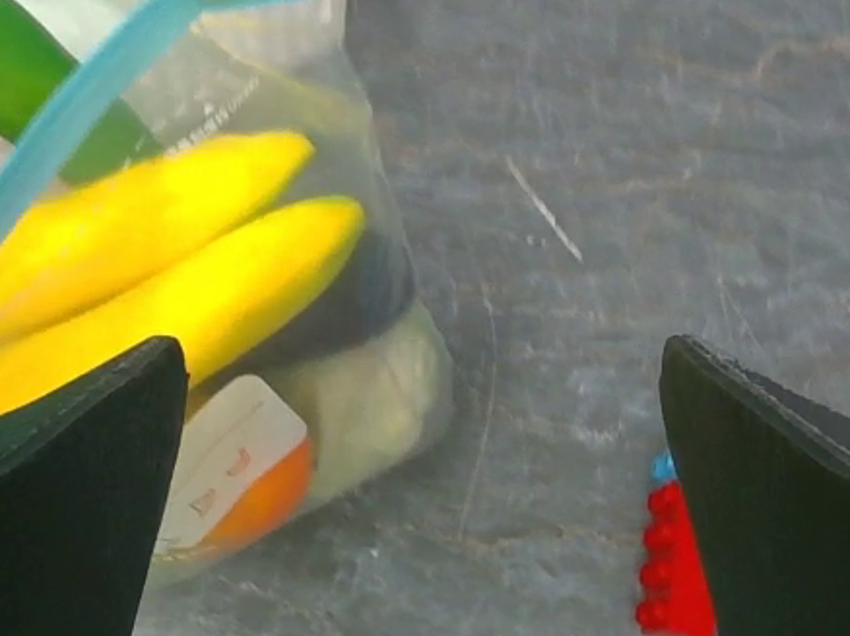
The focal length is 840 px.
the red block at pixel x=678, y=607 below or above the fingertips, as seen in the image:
below
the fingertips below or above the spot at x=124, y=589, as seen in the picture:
above
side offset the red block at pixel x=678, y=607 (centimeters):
right by 10
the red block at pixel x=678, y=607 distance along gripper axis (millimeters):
20
